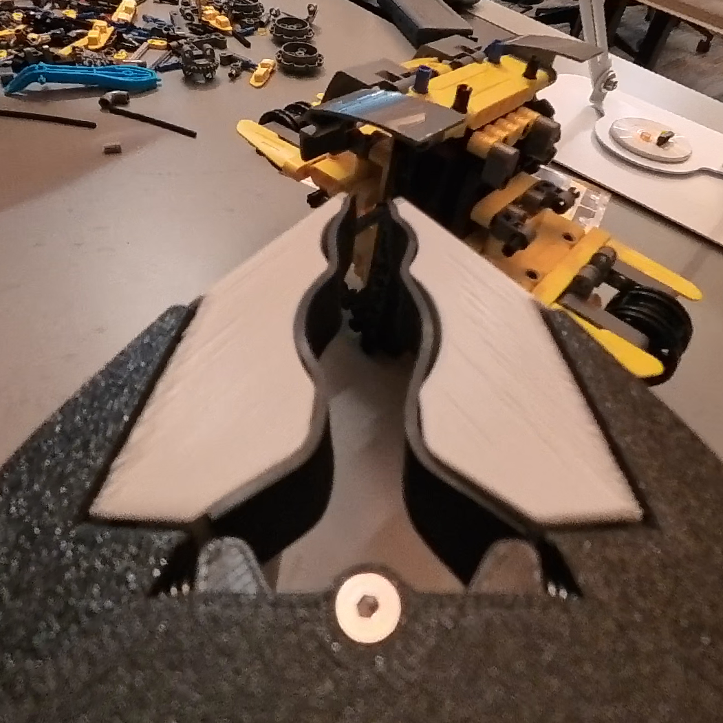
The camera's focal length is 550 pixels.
As far as I can tell, the surface at (271, 212) is 311mm from the camera.
The surface at (688, 181) is at a depth of 379mm.
Seen from the camera, the surface at (325, 30) lies at a depth of 485mm.
